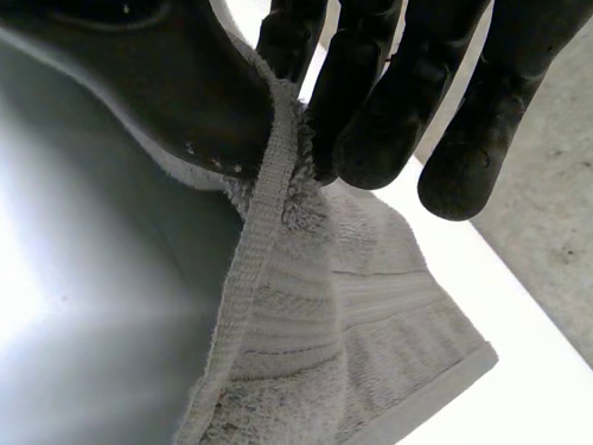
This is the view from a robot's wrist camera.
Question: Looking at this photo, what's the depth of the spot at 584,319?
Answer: 23.7 inches.

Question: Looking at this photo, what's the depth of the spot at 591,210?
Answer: 23.4 inches.

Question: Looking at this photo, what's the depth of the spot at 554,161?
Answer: 24.5 inches.

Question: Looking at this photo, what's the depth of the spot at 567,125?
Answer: 24.1 inches.

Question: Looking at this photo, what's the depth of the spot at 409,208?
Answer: 23.3 inches.

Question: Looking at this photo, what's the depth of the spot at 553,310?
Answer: 24.6 inches.

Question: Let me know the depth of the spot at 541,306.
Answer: 24.9 inches.

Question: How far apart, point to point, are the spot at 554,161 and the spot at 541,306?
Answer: 7.8 inches.

